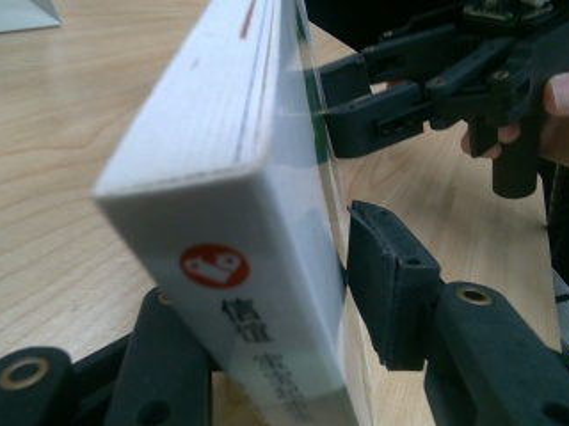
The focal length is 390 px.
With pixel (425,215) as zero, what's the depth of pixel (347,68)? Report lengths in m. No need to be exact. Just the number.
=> -0.05
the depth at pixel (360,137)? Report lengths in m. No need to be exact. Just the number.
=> 0.17
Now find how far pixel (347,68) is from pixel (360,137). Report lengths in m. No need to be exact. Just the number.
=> 0.06
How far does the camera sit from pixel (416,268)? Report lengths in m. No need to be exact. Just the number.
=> 0.07
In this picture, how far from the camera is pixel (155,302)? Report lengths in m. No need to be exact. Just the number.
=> 0.07
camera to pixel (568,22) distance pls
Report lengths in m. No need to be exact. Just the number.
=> 0.16
